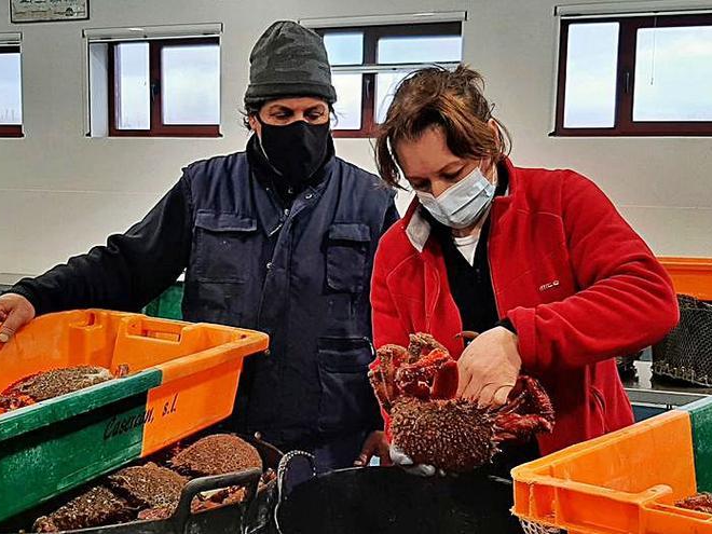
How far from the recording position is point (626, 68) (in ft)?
17.9

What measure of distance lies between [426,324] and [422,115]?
0.41 metres

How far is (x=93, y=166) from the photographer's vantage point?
21.6ft

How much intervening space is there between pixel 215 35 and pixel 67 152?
1425mm

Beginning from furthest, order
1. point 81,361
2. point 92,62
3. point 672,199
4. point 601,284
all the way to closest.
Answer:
point 92,62 > point 672,199 > point 81,361 > point 601,284

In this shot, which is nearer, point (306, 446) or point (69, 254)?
point (306, 446)

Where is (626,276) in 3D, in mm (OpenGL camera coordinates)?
(433, -16, -1516)

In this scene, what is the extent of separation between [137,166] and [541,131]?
9.14ft

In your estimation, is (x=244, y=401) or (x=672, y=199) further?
(x=672, y=199)

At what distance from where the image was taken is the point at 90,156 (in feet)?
21.6

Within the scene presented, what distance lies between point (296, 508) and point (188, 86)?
5333 mm

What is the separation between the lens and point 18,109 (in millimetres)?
6932

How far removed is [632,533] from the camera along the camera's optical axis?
102 centimetres

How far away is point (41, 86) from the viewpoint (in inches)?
262

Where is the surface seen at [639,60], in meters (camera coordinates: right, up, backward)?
(1.62, 1.18, -5.43)

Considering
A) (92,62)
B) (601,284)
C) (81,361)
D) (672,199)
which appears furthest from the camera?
(92,62)

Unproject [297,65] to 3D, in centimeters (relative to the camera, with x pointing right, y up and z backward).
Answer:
(-13, 46, -213)

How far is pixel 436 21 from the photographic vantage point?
18.8ft

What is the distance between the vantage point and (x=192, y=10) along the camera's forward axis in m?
6.25

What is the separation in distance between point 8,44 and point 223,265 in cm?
537

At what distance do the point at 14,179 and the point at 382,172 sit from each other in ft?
18.9

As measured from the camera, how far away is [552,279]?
5.44ft
